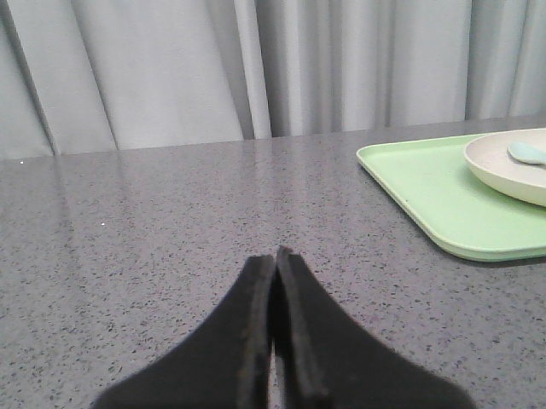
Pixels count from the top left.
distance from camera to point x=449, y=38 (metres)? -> 0.618 metres.
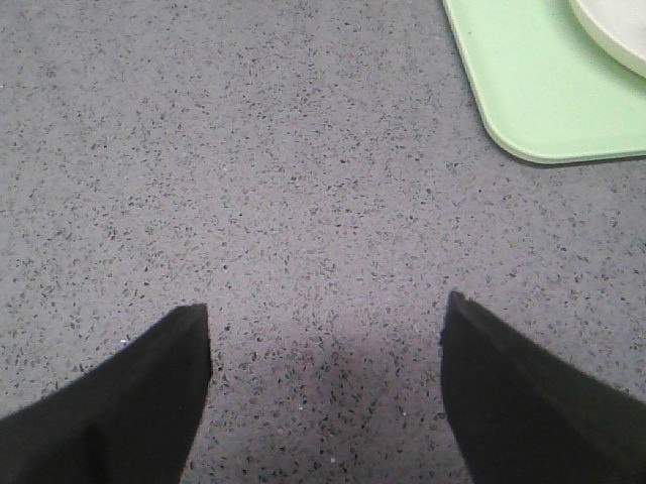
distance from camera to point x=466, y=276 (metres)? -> 0.259 metres.
